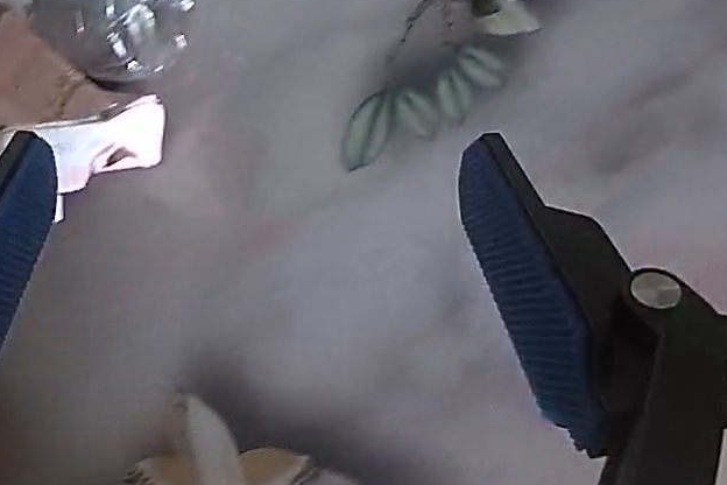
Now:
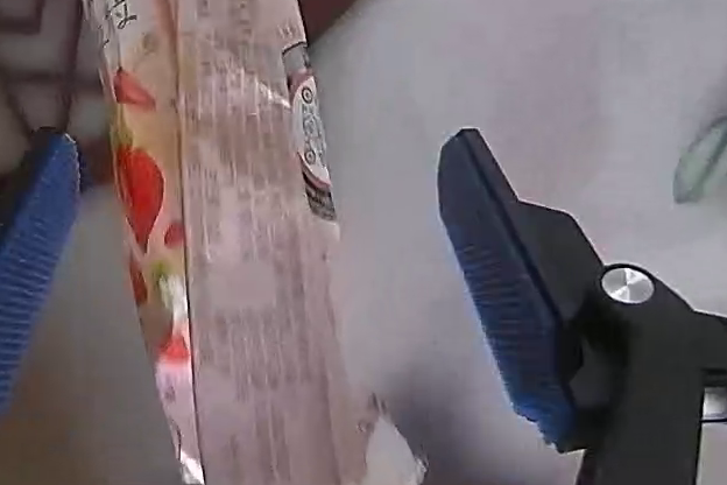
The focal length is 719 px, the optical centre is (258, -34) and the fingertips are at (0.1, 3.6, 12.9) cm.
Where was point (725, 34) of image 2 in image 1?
[352, 41]
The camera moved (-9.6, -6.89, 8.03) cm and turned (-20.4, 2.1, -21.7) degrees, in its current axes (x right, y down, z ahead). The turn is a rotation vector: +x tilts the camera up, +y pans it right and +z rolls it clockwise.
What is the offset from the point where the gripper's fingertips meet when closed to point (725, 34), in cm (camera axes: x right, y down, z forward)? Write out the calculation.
Match in image 1: (352, 41)
Lens distortion: too large to triangulate
Depth ≈ 16.0 cm
Right of the camera ≈ 12.3 cm
Down from the camera ≈ 1.8 cm
From the fingertips = (right, down, depth) - fingertips = (12.3, 1.8, 16.0) - (0.1, 3.6, 12.9) = (12.2, -1.8, 3.1) cm
Is that point where the fingertips would close? no
